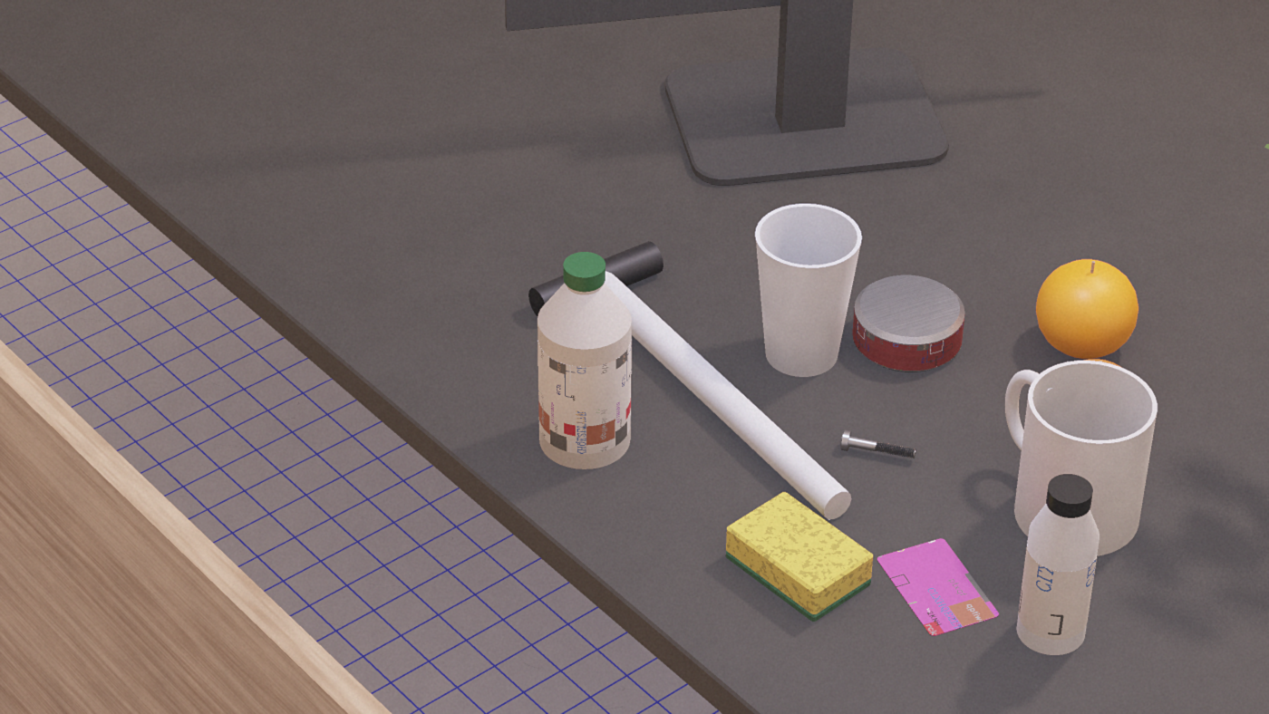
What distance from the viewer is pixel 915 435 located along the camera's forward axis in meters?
2.21

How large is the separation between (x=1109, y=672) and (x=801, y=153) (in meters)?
0.62

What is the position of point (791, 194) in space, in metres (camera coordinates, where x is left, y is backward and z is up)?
(-0.130, -2.444, 0.135)

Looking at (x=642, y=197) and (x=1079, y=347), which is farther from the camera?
(x=642, y=197)

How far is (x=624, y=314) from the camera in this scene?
2124mm

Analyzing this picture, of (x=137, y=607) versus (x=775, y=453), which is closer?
(x=137, y=607)

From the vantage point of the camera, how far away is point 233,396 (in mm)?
3192

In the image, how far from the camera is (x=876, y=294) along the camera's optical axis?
2284mm

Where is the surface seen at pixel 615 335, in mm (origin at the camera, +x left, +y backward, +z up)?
(13, -2111, 15)

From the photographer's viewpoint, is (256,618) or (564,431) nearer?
(256,618)

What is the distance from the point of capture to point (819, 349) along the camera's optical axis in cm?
224.3

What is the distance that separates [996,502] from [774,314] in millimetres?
223

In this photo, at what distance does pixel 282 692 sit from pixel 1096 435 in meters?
0.66

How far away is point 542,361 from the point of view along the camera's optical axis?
2.13 meters

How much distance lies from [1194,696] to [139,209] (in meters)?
0.98

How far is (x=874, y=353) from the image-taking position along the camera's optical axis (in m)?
2.26

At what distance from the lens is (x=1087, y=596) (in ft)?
6.59

